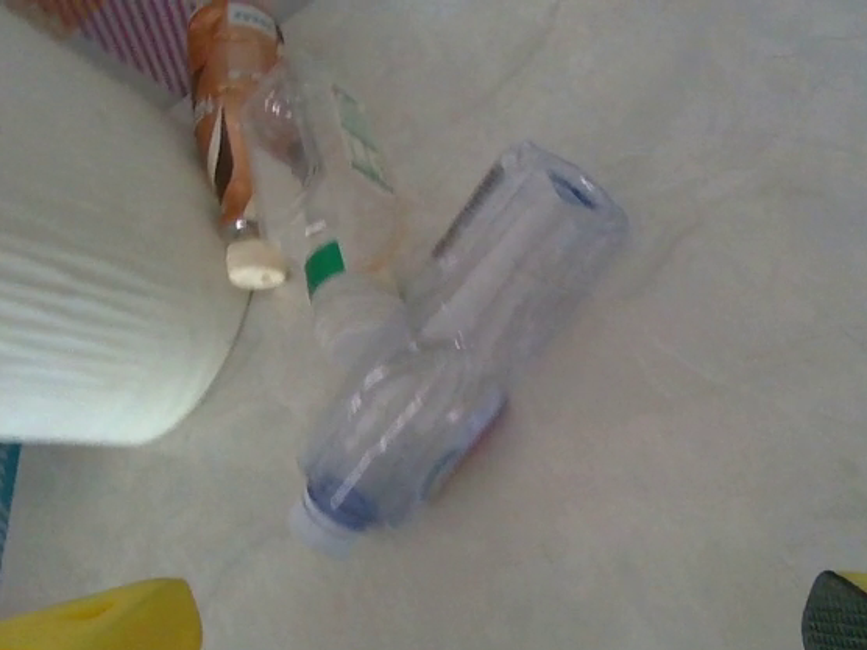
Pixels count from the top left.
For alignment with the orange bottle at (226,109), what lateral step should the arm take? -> That's 15.1 centimetres to the left.
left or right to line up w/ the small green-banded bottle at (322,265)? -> Left, that's it.
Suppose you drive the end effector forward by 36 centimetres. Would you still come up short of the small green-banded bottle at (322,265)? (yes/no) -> No
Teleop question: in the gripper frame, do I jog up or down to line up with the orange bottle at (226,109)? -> The gripper should go up.
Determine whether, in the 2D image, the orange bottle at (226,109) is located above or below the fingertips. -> In the 2D image, the orange bottle at (226,109) is above the fingertips.
